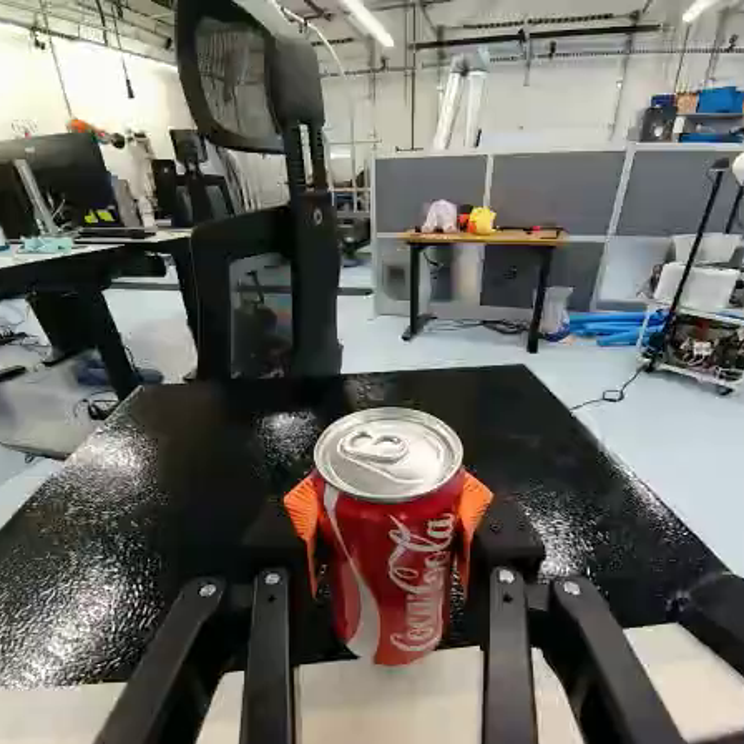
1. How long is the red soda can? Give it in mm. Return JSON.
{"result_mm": 114}
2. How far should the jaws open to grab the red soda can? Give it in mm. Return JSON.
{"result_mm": 47}
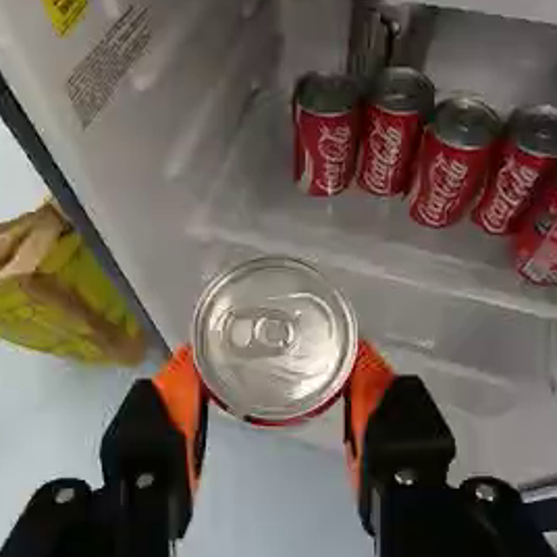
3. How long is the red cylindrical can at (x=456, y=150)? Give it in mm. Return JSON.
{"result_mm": 104}
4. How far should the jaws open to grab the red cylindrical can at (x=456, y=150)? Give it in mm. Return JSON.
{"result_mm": 54}
